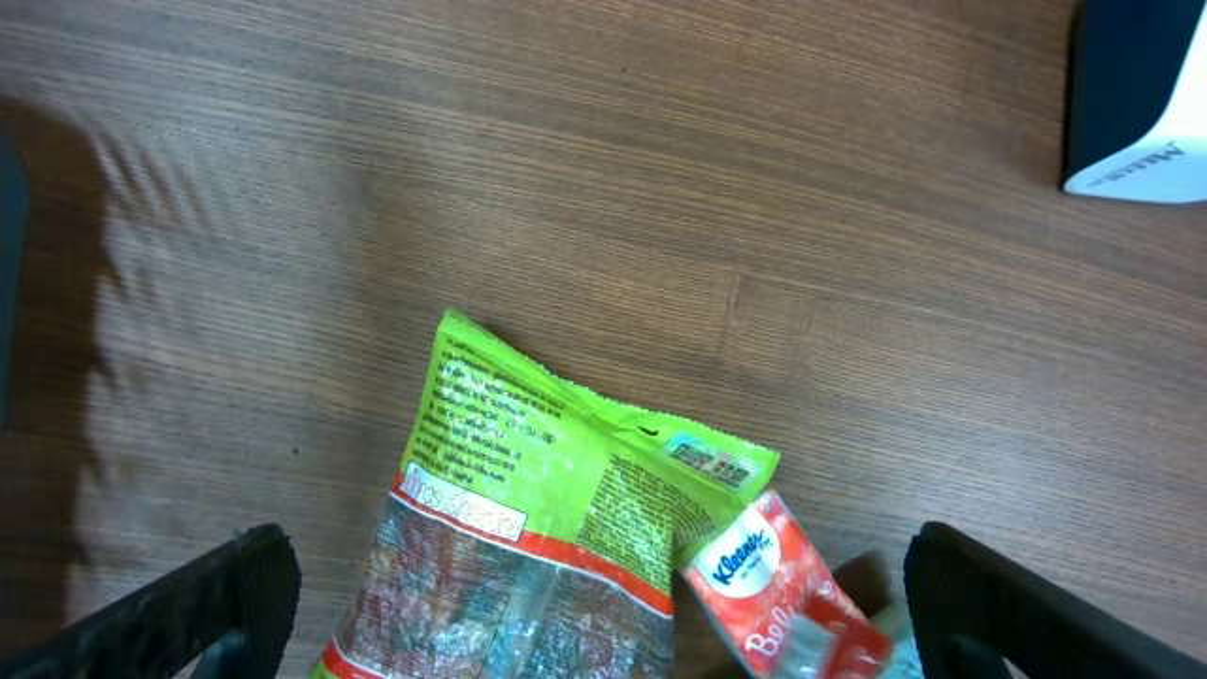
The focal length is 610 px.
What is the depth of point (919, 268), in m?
0.291
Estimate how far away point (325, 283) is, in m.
0.249
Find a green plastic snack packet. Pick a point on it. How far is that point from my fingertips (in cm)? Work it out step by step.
Where the fingertips would meet: pixel (599, 557), depth ≈ 9.5 cm
Green plastic snack packet: pixel (568, 491), depth ≈ 22.2 cm
Ahead = object depth - fingertip depth = 22.2 - 9.5 = 12.7 cm
Right of the fingertips ≈ -1.2 cm
Down from the fingertips ≈ 2.1 cm
Straight-line distance = sqrt(ahead^2 + right^2 + down^2) = sqrt(12.7^2 + (-1.2)^2 + 2.1^2) = 12.9 cm
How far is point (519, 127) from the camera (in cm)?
26.3
